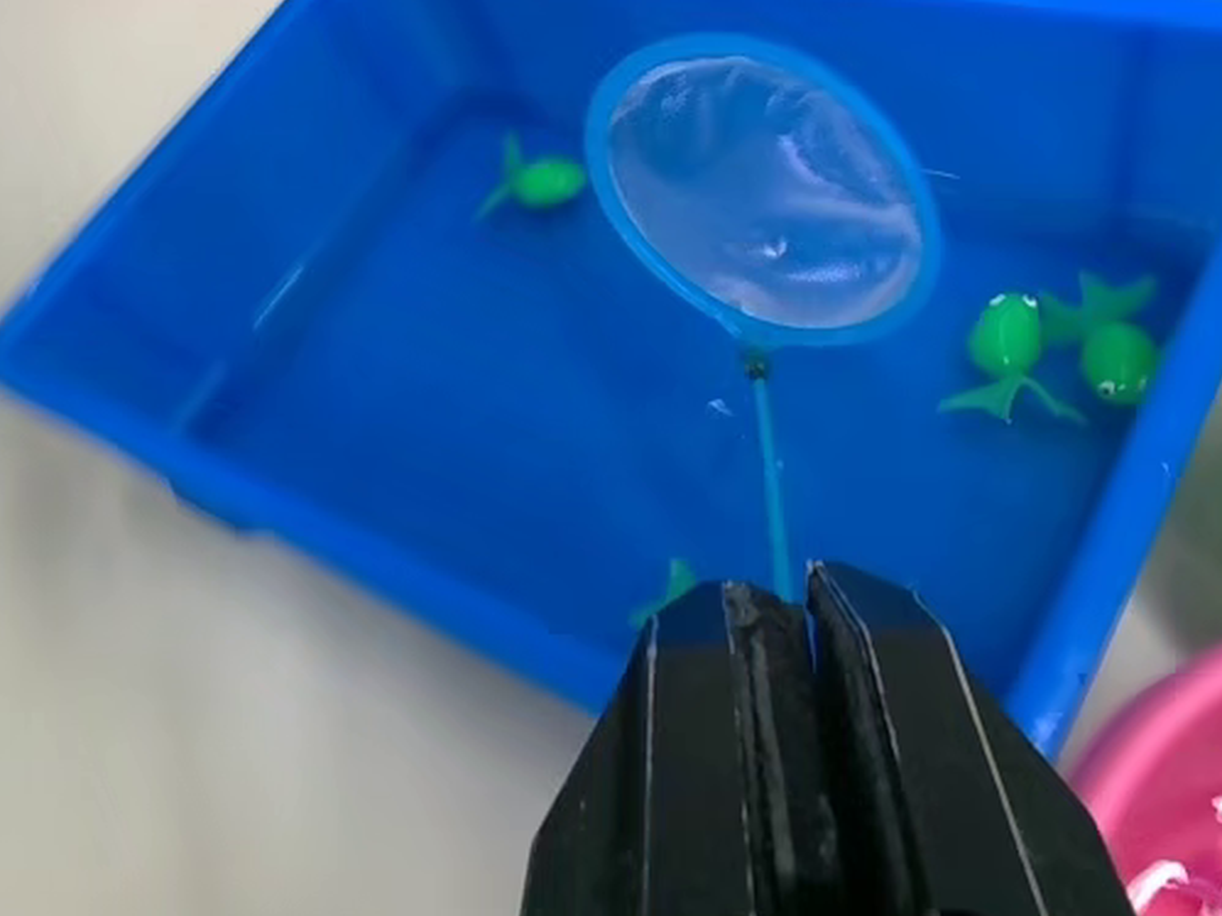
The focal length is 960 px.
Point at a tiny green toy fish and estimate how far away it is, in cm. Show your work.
Position in the image: (1007, 334)
Endpoints: (1011, 295), (1011, 420)
Apparent size = 420 - 295 = 125 px
Physical size ≈ 3.1 cm
Depth = focal length × physical size / apparent size = 960 × 3.1 / 125 = 23.8 cm
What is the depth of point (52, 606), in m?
0.30
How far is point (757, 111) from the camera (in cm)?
20.0
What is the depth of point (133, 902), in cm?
25.4
